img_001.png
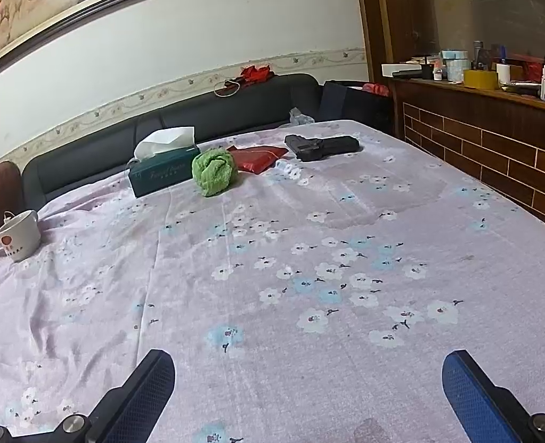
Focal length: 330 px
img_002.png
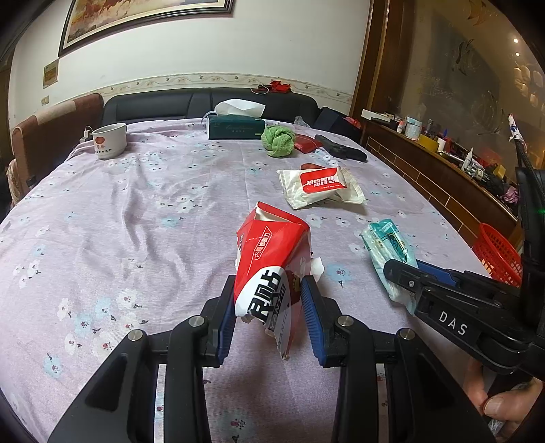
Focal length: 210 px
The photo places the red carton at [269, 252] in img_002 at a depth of 10.5 cm.
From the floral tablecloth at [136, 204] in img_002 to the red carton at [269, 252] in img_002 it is 20.9 cm.
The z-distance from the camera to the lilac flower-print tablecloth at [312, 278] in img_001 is 27.3 cm.
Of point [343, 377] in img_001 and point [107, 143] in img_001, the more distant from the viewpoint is point [107, 143] in img_001.
